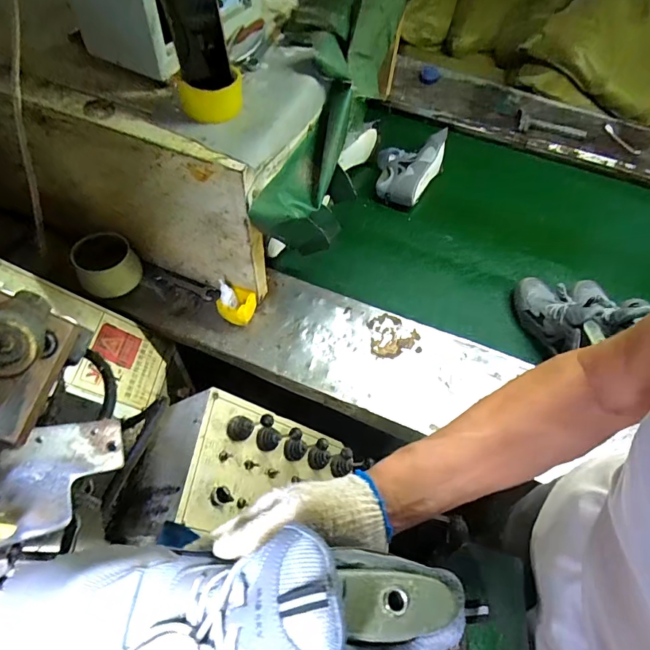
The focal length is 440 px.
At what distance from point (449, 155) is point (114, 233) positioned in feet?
3.033

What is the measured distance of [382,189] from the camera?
117.3cm

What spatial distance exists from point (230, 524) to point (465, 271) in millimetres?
893

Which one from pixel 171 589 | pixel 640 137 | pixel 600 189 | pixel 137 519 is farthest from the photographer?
pixel 640 137

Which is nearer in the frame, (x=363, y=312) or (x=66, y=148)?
(x=66, y=148)

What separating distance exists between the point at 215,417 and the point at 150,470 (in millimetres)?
158

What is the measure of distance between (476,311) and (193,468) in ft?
2.410

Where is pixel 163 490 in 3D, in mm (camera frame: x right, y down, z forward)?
(-248, 255, 673)

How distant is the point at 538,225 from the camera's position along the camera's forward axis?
3.648 ft

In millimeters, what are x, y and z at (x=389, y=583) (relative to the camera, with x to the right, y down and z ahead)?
(42, 168, 282)

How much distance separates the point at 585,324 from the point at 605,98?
4.687ft

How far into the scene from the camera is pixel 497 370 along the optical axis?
0.882m

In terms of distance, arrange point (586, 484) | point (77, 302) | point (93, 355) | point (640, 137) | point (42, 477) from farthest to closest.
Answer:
point (640, 137)
point (77, 302)
point (93, 355)
point (586, 484)
point (42, 477)

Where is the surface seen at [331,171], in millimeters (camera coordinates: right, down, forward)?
(12, -286, 821)

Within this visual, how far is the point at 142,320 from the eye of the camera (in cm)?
91.2

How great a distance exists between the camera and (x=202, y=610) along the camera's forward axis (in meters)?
0.274

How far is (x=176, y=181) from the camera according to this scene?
716mm

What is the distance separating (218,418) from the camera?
69.5 centimetres

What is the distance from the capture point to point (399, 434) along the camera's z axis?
0.835 meters

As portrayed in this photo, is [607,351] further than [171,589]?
Yes

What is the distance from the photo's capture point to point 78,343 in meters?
0.402

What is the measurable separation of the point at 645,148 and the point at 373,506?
1.464 meters

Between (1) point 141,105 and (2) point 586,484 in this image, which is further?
(1) point 141,105
